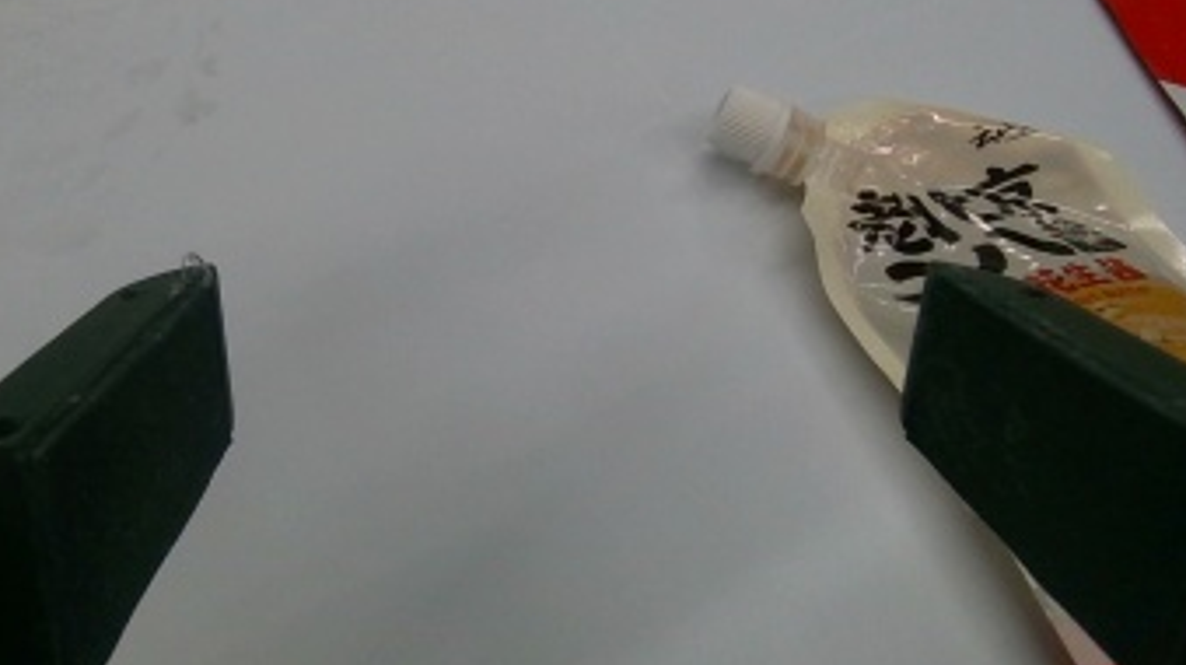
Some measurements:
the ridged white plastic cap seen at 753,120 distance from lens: 19.6 cm
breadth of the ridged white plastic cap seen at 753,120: 1.8 cm
